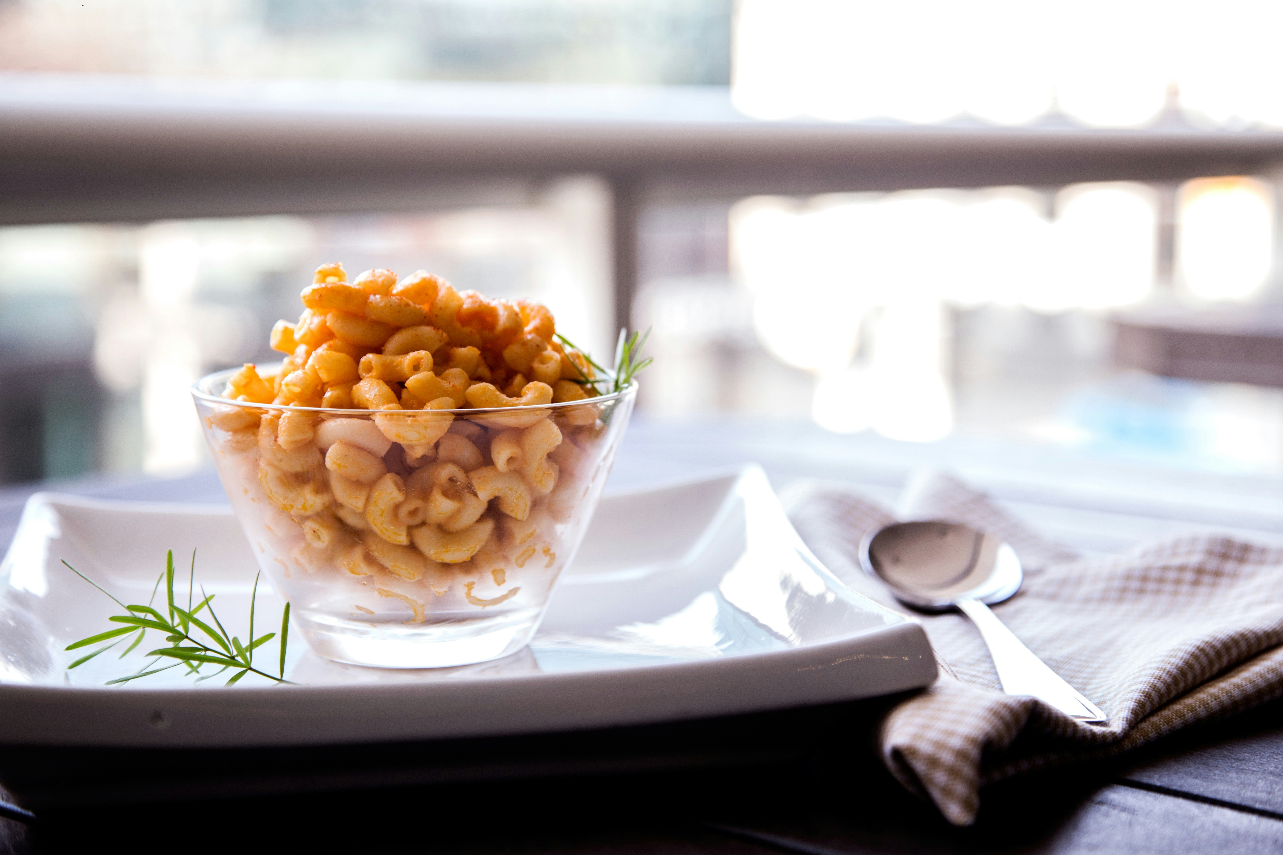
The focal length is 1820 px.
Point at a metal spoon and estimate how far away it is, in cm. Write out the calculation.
Location: (967, 589)
Opposite edges: (891, 524), (1103, 722)
Size in the image = √((1103 - 891)² + (722 - 524)²) = 290 px
Actual size ≈ 8.4 cm
Distance from the camera = focal length × actual size / size in the image = 1820 × 8.4 / 290 = 52.7 cm
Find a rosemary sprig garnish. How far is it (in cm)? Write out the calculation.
Location: (184, 632)
Opposite edges: (68, 645), (284, 647)
Size in the image = √((284 - 68)² + (647 - 645)²) = 216 px
Actual size ≈ 5.1 cm
Distance from the camera = focal length × actual size / size in the image = 1820 × 5.1 / 216 = 43.0 cm
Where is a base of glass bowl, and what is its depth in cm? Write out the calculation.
Location: (420, 640)
Opposite edges: (307, 640), (533, 635)
Size in the image = √((533 - 307)² + (640 - 635)²) = 226 px
Actual size ≈ 5.7 cm
Distance from the camera = focal length × actual size / size in the image = 1820 × 5.7 / 226 = 45.9 cm
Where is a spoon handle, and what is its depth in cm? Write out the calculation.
Location: (1027, 668)
Opposite edges: (957, 604), (1103, 723)
Size in the image = √((1103 - 957)² + (723 - 604)²) = 188 px
Actual size ≈ 4.6 cm
Distance from the camera = focal length × actual size / size in the image = 1820 × 4.6 / 188 = 44.5 cm
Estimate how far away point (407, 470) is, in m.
0.43
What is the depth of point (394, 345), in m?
0.45
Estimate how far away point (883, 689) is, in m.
0.40
